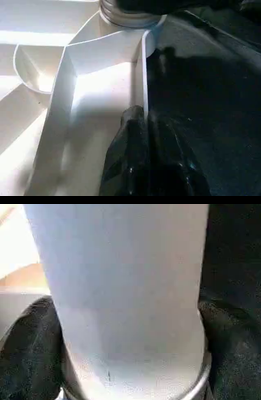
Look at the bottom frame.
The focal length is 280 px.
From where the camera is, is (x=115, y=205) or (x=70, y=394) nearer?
(x=115, y=205)

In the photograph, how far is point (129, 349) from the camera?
0.07 metres

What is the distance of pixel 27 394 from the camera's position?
60 millimetres

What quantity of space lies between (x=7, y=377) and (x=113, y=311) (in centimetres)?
2.6

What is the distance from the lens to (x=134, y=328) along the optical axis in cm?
6.4

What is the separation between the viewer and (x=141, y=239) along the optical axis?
0.05m

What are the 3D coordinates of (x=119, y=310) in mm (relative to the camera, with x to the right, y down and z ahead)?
(-3, 2, 61)

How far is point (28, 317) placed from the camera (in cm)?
7.4

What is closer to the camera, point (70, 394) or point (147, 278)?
point (147, 278)

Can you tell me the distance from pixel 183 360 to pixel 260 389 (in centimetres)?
1.9

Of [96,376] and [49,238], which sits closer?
[49,238]

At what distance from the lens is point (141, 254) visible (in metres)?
0.05

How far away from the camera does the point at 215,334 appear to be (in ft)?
0.27

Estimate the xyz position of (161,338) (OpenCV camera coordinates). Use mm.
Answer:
(7, 8, 67)

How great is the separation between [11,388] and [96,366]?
0.02 meters

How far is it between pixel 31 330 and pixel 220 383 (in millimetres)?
56

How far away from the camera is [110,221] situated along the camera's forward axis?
0.160 ft

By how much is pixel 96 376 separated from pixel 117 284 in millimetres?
31

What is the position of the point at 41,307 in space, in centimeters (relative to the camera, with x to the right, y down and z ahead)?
(-2.6, 0.1, 7.9)

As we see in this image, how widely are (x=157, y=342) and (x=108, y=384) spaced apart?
1.9cm

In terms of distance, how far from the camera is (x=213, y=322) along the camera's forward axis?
85 millimetres
